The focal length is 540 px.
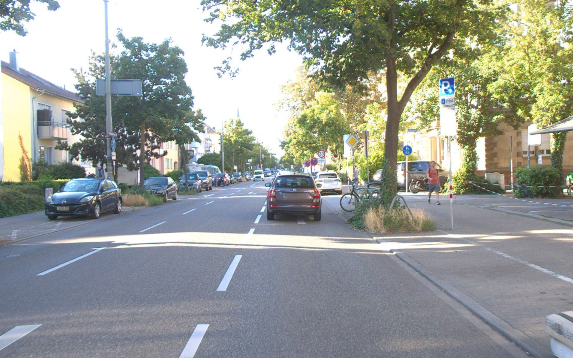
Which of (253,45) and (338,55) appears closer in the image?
(338,55)

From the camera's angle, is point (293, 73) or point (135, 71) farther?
point (293, 73)

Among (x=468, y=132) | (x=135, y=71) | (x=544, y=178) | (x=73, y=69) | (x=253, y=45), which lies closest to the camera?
(x=253, y=45)

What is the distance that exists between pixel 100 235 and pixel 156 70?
15.7 meters

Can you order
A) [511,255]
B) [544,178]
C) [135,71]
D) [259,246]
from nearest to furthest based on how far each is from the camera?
[511,255] < [259,246] < [544,178] < [135,71]

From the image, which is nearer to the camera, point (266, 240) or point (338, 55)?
point (266, 240)

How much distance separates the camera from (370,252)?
1027 centimetres

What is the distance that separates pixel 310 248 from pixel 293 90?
51037 mm

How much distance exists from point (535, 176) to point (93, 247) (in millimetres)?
20397

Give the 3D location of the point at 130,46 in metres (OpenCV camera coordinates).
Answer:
(-8.01, -6.50, 27.72)

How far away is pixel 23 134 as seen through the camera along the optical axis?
40.0 m

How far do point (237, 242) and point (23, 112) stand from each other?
3431 cm

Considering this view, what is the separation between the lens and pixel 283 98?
63.4 metres

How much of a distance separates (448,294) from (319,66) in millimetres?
9436

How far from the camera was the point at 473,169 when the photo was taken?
104 feet

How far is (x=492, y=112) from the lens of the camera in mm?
31109

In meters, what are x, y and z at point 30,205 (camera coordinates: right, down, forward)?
(-11.13, 1.10, 23.65)

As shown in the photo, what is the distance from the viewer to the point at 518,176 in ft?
85.1

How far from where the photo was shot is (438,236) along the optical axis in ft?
39.5

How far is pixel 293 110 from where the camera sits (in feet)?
206

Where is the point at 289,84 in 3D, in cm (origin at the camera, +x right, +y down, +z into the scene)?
(38, -1061, 6302)

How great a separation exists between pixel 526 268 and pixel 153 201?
22.5 metres

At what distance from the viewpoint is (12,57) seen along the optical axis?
45124 mm
